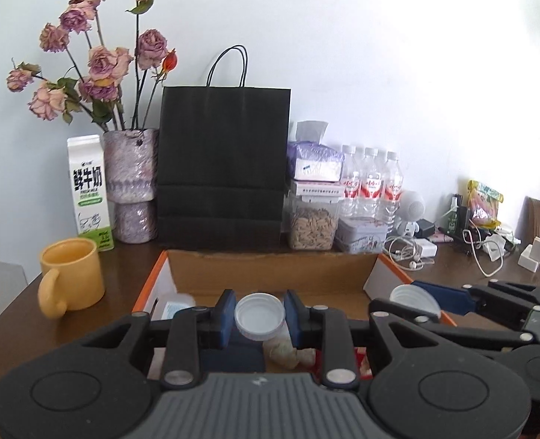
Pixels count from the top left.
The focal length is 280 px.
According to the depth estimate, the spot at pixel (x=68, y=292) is 12 in from the camera.
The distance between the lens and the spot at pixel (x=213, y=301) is 15 in.
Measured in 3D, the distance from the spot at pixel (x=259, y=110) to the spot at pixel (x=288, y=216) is 9 in.
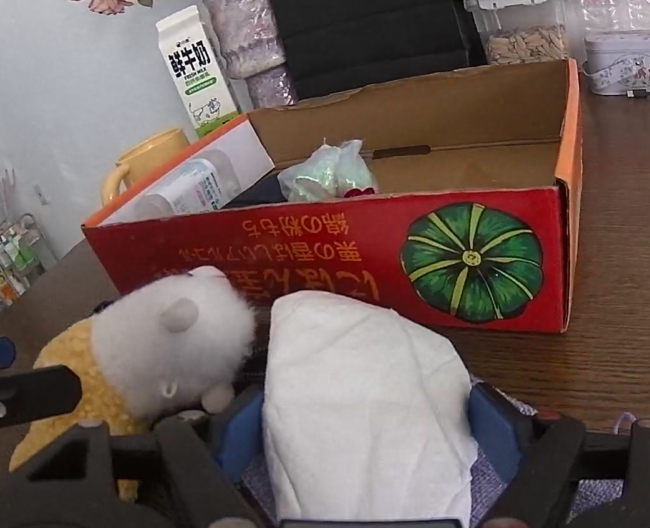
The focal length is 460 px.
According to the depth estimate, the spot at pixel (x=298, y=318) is 6 in from the camera.
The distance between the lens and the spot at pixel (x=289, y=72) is 26 in.
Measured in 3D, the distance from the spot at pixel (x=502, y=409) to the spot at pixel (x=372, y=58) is 21 in.
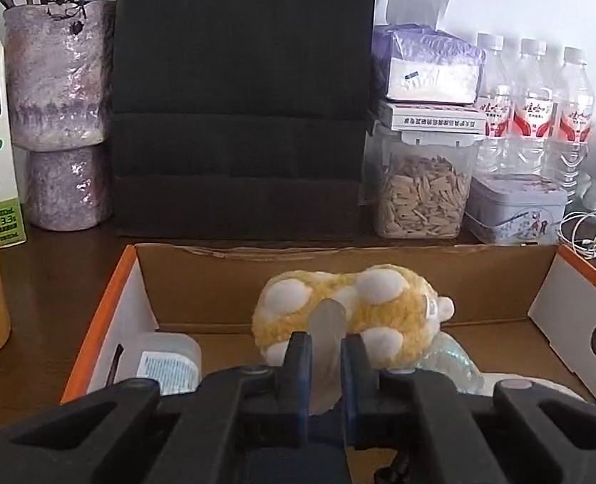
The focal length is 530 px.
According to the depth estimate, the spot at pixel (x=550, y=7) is 23 in from the camera.
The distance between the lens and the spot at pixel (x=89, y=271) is 18 in.
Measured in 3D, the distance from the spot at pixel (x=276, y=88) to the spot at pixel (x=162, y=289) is 9 in.
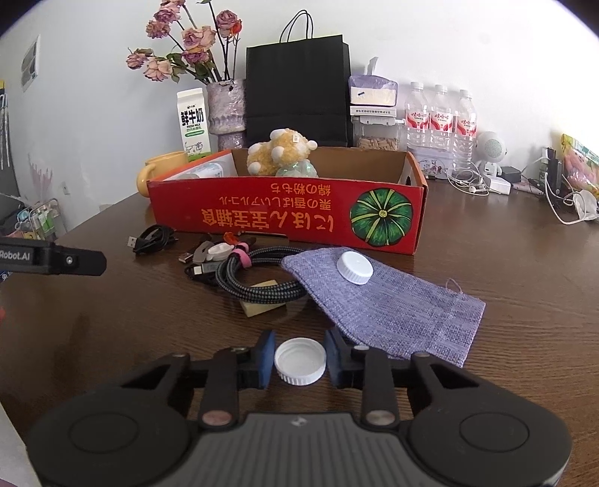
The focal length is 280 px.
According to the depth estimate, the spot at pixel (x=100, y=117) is 34 in from the camera.
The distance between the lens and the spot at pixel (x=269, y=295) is 7 in.
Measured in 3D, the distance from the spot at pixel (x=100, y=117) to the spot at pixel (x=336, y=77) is 42 in.
